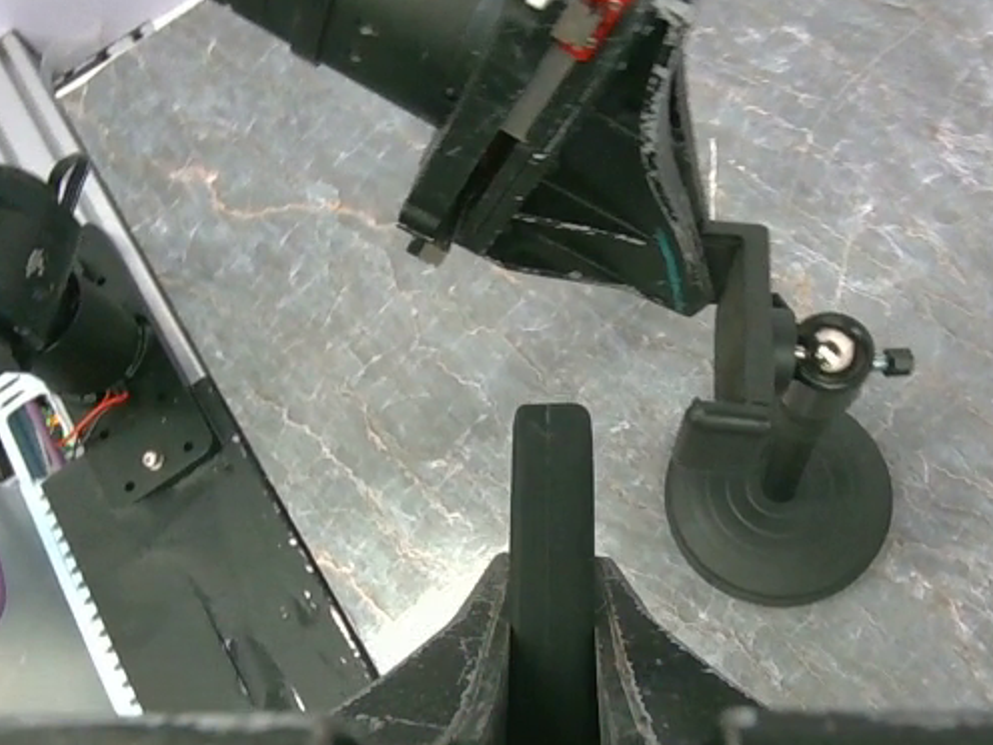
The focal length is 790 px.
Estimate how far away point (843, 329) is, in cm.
24.0
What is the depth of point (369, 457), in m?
0.442
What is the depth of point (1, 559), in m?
0.454
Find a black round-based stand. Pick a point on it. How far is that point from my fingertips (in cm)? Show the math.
Where the fingertips would meet: pixel (556, 573), depth ≈ 14.9 cm
Black round-based stand: pixel (767, 551), depth ≈ 37.9 cm
Ahead = object depth - fingertip depth = 37.9 - 14.9 = 23.0 cm
Right of the fingertips ≈ 9.9 cm
Down from the fingertips ≈ 2.2 cm
Straight-line distance = √(ahead² + right² + down²) = √(23.0² + 9.9² + 2.2²) = 25.1 cm
